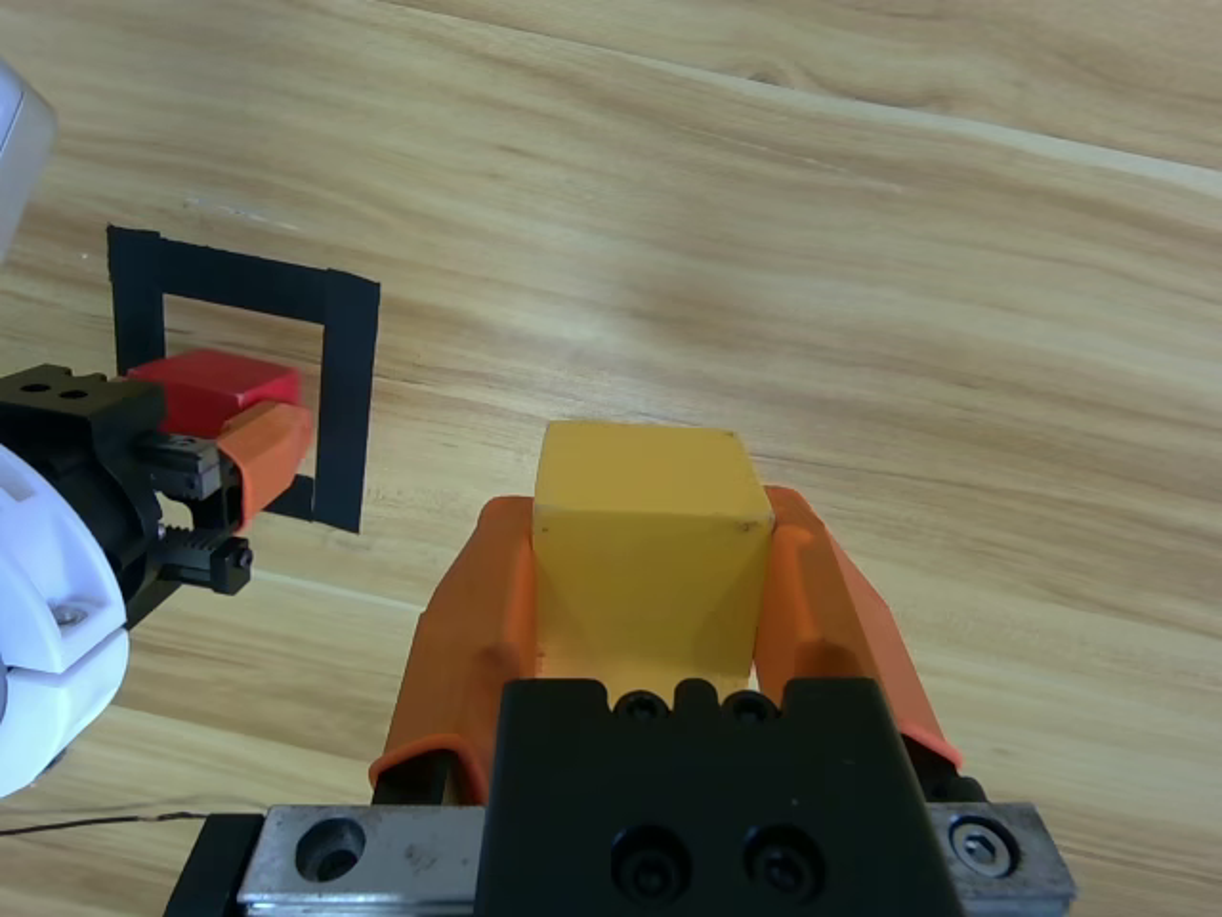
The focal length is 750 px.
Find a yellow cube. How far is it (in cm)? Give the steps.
Position in the image: (652, 514)
Endpoints: (537, 558), (763, 571)
Apparent size = sqrt((763 - 537)^2 + (571 - 558)^2) = 226 px
Physical size ≈ 3.9 cm
Distance = focal length * physical size / apparent size = 750 * 3.9 / 226 = 12.9 cm
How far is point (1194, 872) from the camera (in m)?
0.328
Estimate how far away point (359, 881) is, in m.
0.072
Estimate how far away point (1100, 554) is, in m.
0.279
